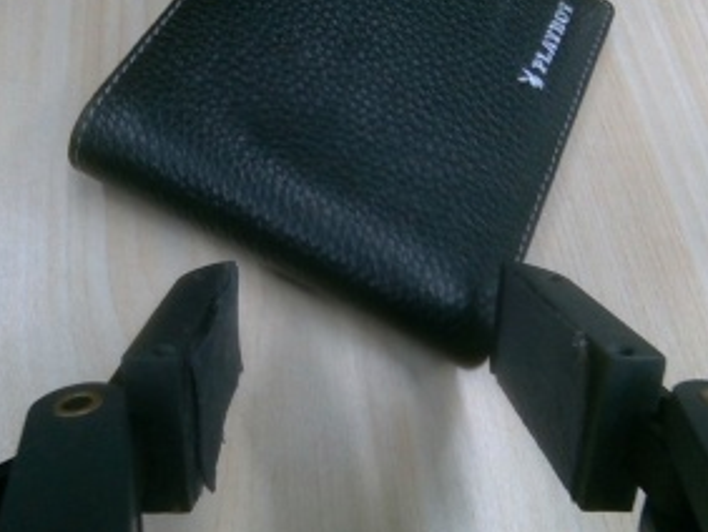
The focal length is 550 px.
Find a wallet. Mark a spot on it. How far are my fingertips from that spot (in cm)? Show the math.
Where the fingertips would meet: at (360, 297), depth: about 11.2 cm
Wallet: at (335, 106), depth: about 12.6 cm
Forward = object depth - fingertip depth = 12.6 - 11.2 = 1.4 cm
Right of the fingertips: about -0.5 cm
Down from the fingertips: about -4.3 cm
Straight-line distance = sqrt(forward^2 + right^2 + down^2) = sqrt(1.4^2 + (-0.5)^2 + (-4.3)^2) = 4.5 cm
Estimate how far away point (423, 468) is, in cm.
11.4
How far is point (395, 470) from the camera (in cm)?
11.4
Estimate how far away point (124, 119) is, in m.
0.119
